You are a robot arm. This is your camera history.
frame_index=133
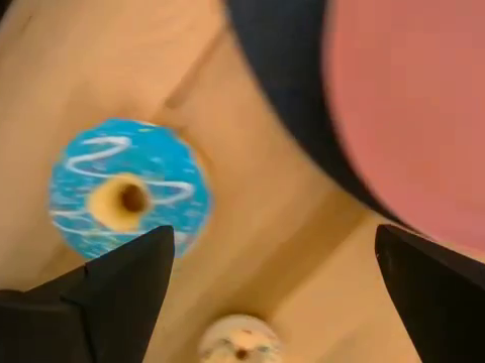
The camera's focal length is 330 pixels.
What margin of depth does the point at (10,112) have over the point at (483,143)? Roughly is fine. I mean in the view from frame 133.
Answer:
1 inch.
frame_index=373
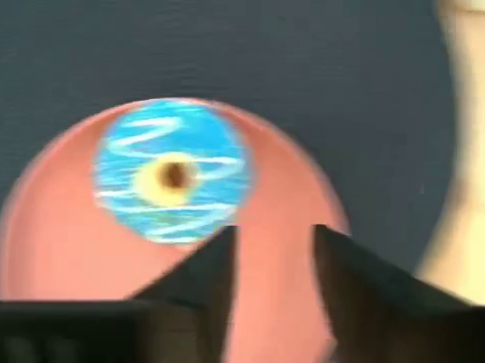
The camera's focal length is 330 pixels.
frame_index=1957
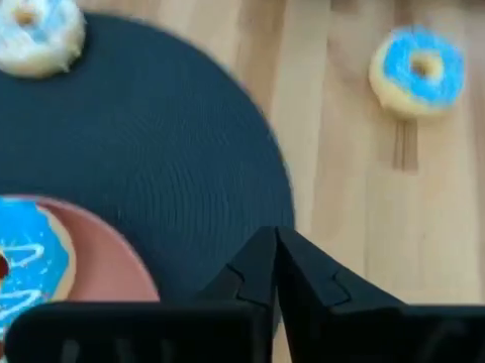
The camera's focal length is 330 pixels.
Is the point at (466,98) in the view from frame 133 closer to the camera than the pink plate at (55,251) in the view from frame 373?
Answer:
Yes.
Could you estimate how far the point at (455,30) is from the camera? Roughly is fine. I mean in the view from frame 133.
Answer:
6 inches.
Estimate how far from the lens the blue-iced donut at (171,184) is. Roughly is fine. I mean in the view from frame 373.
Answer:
7 inches.
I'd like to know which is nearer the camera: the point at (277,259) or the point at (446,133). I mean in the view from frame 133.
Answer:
The point at (446,133).
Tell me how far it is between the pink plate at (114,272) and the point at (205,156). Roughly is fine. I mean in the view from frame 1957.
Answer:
4 inches.
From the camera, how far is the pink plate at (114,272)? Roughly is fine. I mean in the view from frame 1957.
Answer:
8 inches.
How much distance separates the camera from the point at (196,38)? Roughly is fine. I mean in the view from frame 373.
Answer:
8 inches.
